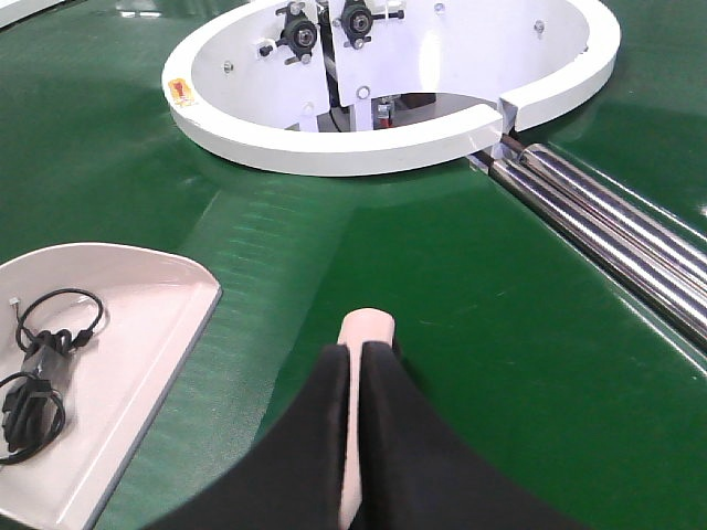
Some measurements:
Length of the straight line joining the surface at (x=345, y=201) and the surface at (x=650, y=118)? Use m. 0.376
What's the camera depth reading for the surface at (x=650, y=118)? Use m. 0.642
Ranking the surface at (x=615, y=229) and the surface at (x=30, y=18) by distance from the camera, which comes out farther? surface at (x=30, y=18)
